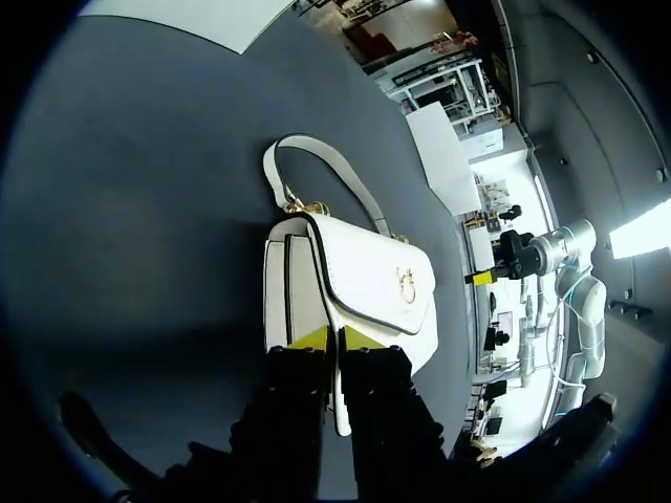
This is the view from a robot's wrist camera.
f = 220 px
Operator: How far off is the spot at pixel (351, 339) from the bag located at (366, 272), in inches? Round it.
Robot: Around 2 inches.
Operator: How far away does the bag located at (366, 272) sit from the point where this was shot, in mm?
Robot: Around 143 millimeters.
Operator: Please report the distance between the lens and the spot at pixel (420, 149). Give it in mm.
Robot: Around 644 millimeters.
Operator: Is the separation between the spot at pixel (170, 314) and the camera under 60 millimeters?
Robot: No.
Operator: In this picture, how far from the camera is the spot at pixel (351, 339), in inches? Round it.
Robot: Around 4 inches.
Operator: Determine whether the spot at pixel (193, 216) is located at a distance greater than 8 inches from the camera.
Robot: No.
